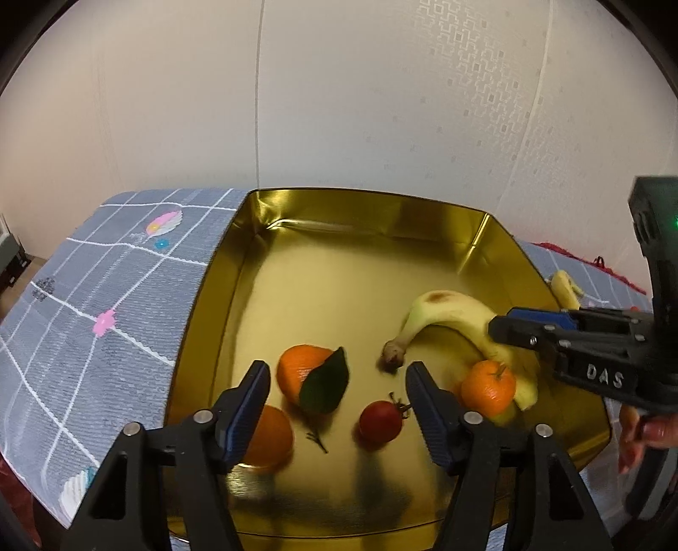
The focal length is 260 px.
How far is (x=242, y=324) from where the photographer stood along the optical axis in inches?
7.32

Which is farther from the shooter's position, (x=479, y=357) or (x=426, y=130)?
(x=426, y=130)

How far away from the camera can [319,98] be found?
10.90 inches

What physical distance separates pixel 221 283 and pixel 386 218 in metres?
0.179

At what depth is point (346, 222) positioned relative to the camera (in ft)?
0.883

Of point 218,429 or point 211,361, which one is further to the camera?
point 211,361

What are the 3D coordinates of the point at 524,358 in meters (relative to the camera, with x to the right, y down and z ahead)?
(0.137, 0.046, 0.150)

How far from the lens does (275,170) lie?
14.34 inches

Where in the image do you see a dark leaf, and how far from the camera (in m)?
(326, 385), 0.124 m

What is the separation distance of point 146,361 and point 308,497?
14.5cm

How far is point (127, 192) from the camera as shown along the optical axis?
13.71 inches

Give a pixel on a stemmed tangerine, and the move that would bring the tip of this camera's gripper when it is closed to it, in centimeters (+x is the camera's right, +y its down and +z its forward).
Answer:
(488, 387), offset (9.3, 2.1, 0.2)

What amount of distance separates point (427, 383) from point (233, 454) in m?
0.073

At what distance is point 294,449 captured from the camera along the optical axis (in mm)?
130

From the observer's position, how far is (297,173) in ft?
1.199

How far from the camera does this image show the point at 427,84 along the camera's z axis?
0.240 metres

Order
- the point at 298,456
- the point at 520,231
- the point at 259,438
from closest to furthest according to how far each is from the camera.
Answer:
the point at 259,438
the point at 298,456
the point at 520,231

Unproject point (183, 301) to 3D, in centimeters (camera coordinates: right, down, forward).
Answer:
(-13.0, 0.6, 19.4)

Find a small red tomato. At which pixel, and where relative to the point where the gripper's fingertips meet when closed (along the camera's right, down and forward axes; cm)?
[380, 423], offset (2.4, 3.4, -0.3)

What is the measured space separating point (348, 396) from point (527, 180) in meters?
0.406

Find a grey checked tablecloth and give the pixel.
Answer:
(85,297)
